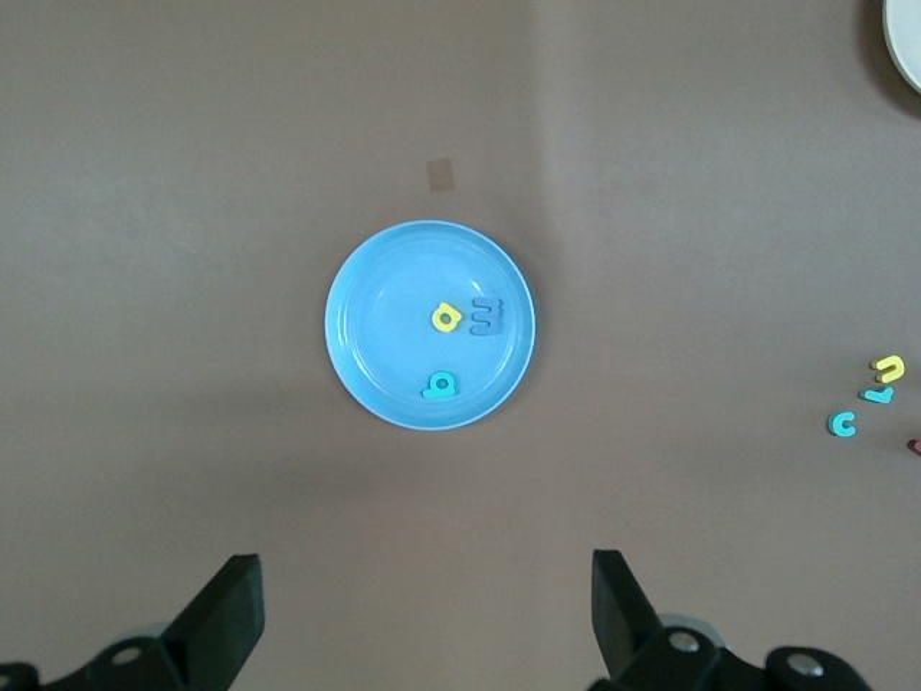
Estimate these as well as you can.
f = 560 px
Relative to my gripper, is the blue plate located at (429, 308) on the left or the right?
left

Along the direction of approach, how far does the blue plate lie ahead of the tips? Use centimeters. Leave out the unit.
38.5

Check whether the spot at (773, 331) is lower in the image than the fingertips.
no

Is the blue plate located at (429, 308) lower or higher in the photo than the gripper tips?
higher

